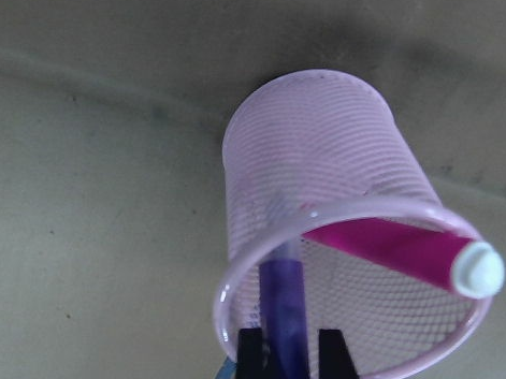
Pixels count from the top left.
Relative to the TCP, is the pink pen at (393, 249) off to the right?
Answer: yes
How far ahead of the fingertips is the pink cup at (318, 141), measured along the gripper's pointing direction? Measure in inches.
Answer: 0.6 in
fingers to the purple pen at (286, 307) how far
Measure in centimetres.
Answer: 2.0 cm
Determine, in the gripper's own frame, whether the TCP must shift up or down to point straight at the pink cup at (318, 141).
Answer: up
